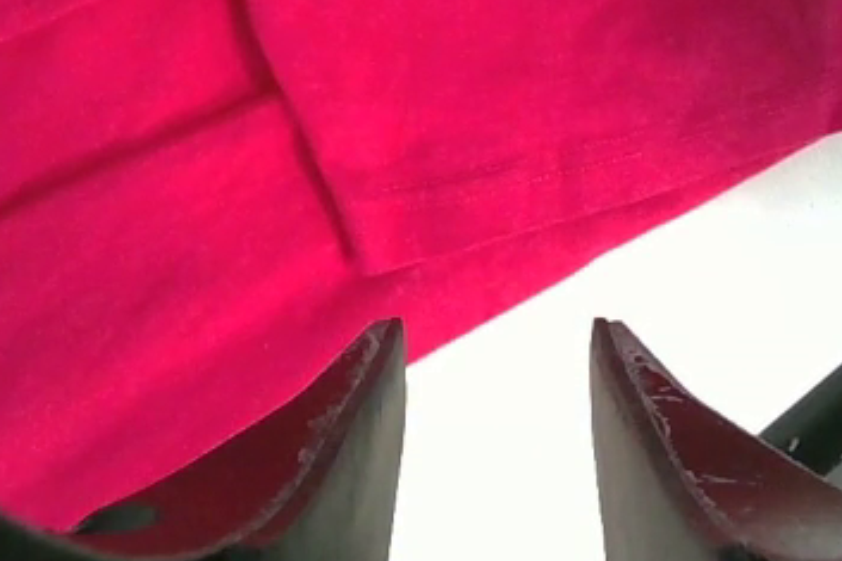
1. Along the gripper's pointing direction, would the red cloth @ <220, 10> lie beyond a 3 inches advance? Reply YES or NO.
YES.
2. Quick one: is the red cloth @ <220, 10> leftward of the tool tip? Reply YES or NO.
YES.
